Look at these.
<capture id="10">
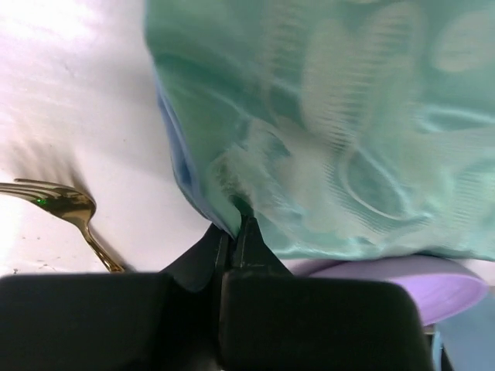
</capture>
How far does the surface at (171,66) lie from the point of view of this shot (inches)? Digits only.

3.7

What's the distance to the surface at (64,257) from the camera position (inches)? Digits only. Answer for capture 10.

7.0

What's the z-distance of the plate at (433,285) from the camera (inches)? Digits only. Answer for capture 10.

9.5

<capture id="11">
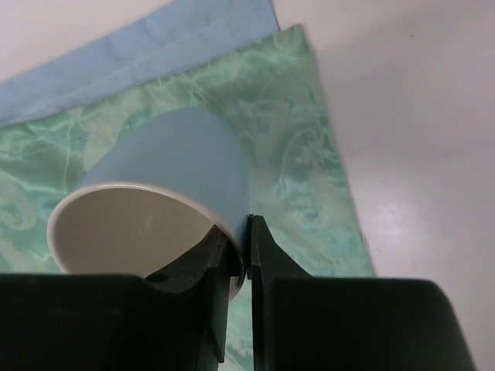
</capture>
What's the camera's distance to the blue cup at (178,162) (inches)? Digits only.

4.7

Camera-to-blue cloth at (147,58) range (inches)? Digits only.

9.4

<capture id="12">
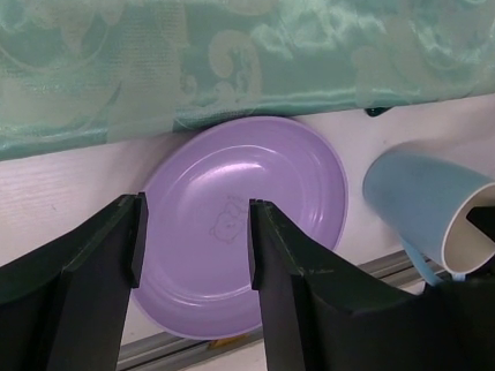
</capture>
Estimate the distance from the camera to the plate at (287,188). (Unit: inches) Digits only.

15.4

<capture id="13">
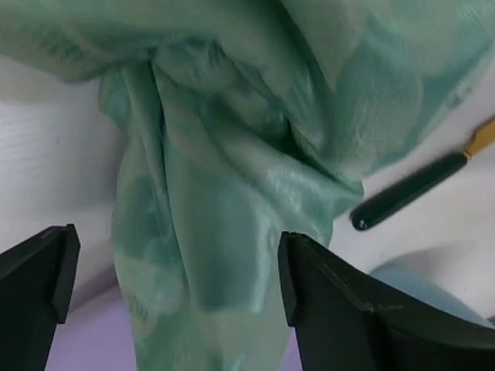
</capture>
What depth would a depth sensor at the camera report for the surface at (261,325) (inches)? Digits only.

7.0

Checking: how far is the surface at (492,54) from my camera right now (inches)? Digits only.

6.1

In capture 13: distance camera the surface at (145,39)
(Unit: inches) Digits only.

4.7

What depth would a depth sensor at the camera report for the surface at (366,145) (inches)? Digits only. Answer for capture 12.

16.6

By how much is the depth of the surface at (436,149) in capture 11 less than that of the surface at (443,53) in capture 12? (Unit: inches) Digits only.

6.2

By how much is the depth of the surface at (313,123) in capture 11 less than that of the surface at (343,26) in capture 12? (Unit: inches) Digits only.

4.0

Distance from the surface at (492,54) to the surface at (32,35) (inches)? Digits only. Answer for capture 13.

5.3

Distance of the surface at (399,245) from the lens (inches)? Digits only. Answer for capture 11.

10.7

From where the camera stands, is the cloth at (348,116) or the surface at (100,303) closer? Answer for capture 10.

surface at (100,303)

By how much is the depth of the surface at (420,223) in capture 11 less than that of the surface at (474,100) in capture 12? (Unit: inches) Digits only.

8.1

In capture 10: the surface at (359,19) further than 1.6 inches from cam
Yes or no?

Yes.

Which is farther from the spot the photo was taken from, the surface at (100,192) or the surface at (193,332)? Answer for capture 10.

surface at (100,192)

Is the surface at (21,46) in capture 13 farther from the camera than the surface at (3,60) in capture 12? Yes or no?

No.

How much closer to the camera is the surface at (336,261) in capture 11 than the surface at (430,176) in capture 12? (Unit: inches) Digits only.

4.3

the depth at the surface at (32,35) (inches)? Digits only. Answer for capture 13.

4.4

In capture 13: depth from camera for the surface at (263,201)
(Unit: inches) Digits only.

6.9

